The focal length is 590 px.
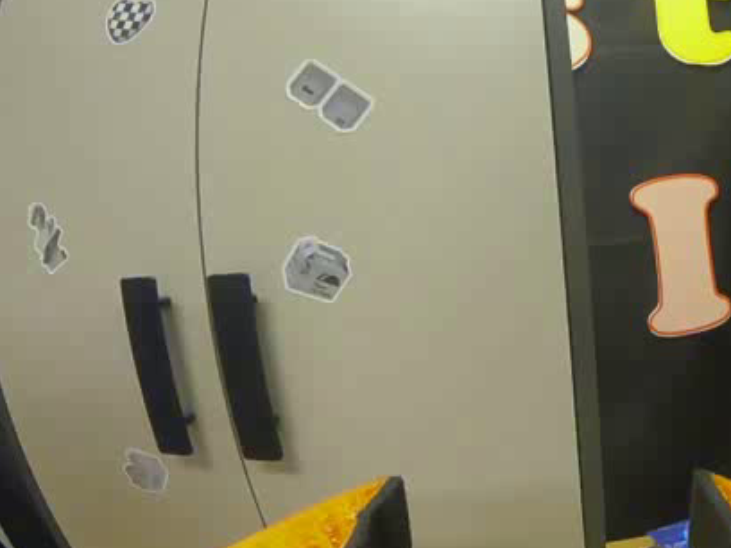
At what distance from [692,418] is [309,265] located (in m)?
0.87

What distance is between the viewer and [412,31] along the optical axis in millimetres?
366

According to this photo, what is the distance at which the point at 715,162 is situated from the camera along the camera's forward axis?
33.89 inches

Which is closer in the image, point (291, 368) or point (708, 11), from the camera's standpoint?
point (291, 368)

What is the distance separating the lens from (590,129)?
2.901 ft

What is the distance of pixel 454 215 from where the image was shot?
370mm

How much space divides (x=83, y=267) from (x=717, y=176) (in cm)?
97.6

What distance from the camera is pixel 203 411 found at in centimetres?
42.2

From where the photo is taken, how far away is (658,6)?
0.86 meters

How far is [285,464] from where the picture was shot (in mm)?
413

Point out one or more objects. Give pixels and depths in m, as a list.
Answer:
- shoe cabinet (326, 215): 0.388 m

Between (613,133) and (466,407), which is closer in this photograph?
(466,407)

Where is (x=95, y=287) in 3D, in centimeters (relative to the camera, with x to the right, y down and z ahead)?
(-22.2, 1.5, 42.9)

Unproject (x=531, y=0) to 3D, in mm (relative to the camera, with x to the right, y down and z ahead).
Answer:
(103, -217, 346)

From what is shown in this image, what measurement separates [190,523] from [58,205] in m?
0.31

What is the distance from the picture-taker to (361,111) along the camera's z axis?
1.239ft

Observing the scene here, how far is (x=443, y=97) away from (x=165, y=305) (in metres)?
0.26
